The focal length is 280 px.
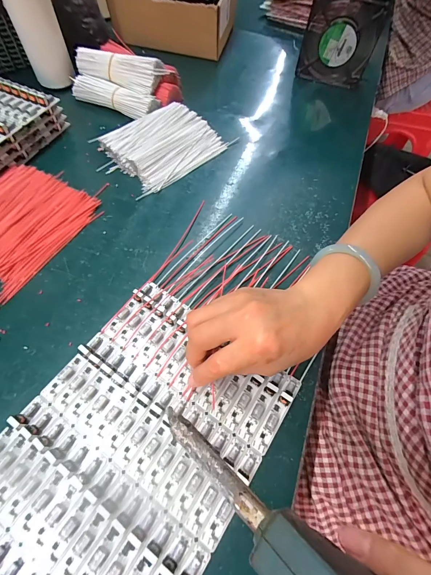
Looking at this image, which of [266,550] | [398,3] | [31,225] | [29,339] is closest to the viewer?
[266,550]

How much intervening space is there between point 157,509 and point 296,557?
5.44 inches

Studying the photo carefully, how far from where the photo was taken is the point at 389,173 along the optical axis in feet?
2.393

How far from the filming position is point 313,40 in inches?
19.38

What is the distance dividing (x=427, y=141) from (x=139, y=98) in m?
1.141

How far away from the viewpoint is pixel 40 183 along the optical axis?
35.9 centimetres

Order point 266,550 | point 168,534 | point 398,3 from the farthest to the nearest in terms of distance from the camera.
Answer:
point 398,3 > point 168,534 > point 266,550

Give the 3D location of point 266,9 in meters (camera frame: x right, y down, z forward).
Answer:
(0.114, -0.619, 0.631)

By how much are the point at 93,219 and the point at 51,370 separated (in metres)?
0.190

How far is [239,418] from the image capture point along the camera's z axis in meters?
0.257

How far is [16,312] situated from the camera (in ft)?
0.962

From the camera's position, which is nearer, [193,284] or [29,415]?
[29,415]

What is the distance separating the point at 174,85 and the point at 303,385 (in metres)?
0.484

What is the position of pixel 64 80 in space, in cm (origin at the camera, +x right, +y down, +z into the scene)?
(-25.4, -34.9, 47.8)

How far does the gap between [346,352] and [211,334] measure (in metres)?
0.224

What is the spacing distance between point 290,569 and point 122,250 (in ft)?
1.012

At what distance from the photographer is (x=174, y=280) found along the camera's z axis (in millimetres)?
325

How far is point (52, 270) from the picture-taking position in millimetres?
321

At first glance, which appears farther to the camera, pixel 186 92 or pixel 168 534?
pixel 186 92

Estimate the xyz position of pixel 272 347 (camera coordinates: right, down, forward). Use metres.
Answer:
(0.040, 0.043, 0.203)

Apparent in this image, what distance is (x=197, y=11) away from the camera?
475 millimetres

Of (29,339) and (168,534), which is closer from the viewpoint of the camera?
(168,534)

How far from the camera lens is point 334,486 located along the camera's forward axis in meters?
0.321
